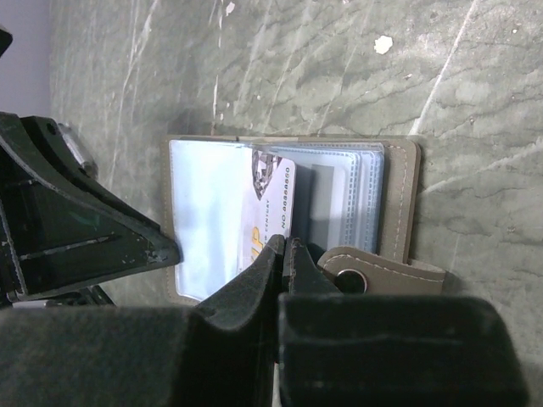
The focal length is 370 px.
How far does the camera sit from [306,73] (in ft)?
0.538

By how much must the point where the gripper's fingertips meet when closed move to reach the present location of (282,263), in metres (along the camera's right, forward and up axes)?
(-0.003, -0.031, -0.001)

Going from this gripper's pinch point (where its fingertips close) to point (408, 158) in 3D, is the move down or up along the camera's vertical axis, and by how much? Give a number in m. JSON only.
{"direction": "up", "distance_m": 0.033}

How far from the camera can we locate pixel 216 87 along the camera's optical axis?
0.732 feet

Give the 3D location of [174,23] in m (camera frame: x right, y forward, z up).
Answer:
(-0.068, 0.263, 0.127)

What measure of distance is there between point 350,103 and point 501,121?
0.191 ft

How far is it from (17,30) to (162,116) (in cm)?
46.5

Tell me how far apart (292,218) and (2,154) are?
0.517ft

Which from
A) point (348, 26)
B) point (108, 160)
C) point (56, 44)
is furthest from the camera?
point (56, 44)

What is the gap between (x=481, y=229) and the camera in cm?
10.8

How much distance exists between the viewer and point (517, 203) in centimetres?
10.0

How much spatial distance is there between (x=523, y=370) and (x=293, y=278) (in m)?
0.073

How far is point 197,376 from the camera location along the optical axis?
1.49 inches

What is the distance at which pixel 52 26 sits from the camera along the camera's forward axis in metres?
0.578

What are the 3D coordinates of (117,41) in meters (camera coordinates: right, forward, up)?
(-0.144, 0.356, 0.152)

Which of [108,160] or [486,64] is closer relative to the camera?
[486,64]

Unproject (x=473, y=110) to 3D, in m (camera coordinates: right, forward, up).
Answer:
(0.062, 0.108, 0.029)

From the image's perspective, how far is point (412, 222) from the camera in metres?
0.126

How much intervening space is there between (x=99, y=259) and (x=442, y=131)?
19.4 centimetres

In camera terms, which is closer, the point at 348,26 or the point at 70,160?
the point at 348,26

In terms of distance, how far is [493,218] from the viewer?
4.14 inches

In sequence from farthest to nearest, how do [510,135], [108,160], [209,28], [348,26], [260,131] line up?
1. [108,160]
2. [209,28]
3. [260,131]
4. [348,26]
5. [510,135]

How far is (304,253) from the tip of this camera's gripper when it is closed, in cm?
2.4

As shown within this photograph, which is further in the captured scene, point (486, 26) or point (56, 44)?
point (56, 44)

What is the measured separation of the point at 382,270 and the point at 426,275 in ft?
0.046

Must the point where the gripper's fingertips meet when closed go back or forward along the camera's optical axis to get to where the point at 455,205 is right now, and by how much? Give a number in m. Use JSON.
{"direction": "back", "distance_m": 0.035}

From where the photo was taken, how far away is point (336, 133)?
0.152 metres
